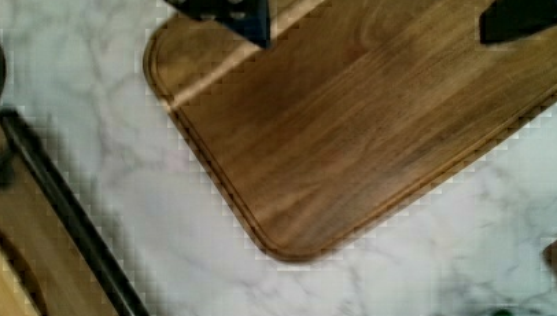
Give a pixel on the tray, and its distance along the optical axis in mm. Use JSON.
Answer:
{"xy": [349, 132], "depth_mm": 432}

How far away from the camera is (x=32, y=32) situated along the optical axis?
51.0cm

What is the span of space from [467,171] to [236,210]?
0.24 meters

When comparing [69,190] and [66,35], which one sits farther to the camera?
[66,35]

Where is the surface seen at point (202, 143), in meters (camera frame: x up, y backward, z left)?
(0.015, -0.454, 0.081)

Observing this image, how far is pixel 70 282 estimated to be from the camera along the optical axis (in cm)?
40.3

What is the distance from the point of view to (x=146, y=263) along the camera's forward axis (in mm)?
461

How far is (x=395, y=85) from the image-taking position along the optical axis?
0.43 meters

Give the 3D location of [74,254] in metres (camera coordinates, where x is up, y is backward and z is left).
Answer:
(-0.098, -0.435, 0.206)

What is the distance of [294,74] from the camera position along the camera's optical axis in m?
0.44

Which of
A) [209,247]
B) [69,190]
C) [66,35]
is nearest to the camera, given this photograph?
[69,190]

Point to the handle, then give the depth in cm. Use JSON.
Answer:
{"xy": [67, 215], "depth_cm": 38.5}

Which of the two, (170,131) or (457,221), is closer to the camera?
(457,221)

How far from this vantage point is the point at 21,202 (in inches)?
16.30

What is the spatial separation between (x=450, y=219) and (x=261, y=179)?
19.6cm

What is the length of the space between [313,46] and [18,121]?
310 millimetres

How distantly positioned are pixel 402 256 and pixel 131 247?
28.8cm

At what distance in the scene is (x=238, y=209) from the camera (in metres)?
0.44

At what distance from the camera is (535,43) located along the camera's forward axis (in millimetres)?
414
